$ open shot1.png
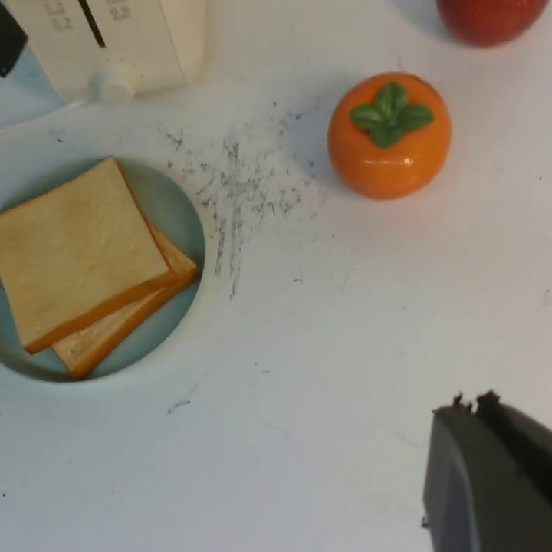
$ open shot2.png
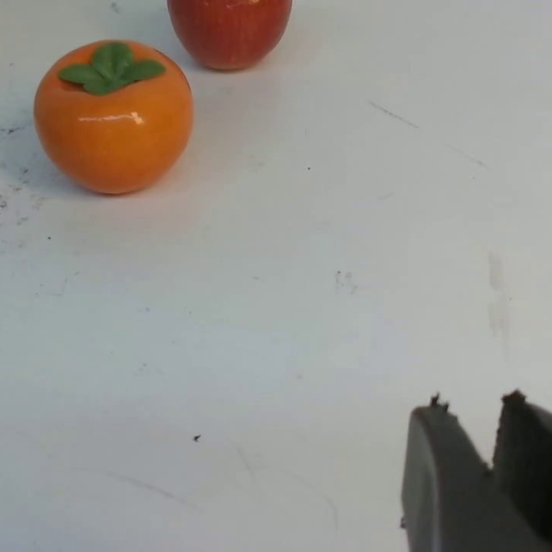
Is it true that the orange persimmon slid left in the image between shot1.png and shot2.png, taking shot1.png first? Yes.
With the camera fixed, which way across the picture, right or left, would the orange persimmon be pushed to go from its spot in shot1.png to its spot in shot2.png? Left.
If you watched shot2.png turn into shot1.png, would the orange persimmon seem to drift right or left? Right.
